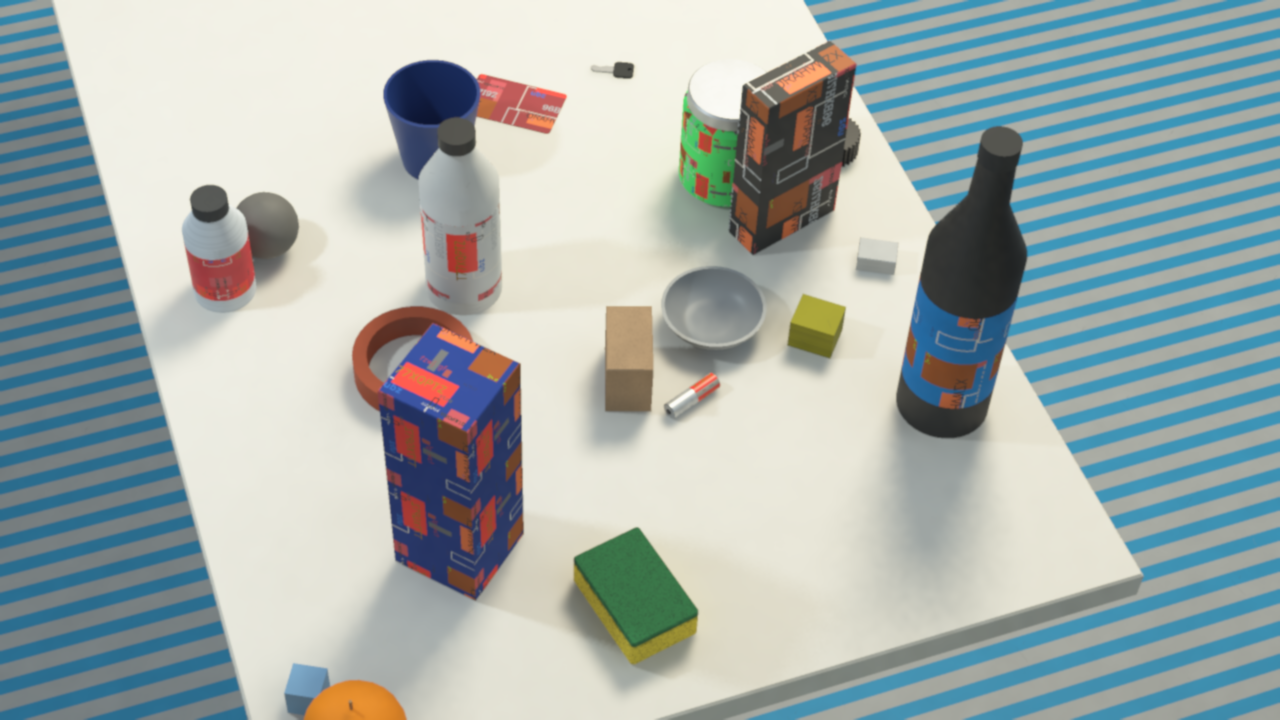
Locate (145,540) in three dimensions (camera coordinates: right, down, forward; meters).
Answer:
(-0.614, 0.224, 2.667)

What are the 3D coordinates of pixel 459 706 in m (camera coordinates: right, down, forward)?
(-0.131, 0.252, 1.565)

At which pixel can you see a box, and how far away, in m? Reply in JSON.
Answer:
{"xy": [454, 459], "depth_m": 1.490}

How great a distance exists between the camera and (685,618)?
5.190 ft

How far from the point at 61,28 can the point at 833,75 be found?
747 mm

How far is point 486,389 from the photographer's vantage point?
1.480 metres

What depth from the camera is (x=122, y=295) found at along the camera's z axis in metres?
2.915

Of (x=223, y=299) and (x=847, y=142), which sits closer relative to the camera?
(x=223, y=299)

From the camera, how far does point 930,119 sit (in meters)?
3.176

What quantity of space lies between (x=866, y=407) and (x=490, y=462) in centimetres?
37.0

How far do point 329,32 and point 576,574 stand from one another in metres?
0.655

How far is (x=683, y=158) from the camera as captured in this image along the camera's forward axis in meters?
1.867

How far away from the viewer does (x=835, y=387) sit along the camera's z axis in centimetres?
176.2

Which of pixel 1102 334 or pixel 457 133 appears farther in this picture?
pixel 1102 334

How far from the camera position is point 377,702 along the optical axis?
1490mm

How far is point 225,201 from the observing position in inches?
67.66

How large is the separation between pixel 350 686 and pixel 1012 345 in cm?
159.6

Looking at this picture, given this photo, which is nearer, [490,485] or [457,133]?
[490,485]

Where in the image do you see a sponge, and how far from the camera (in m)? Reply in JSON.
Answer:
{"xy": [635, 595], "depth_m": 1.592}
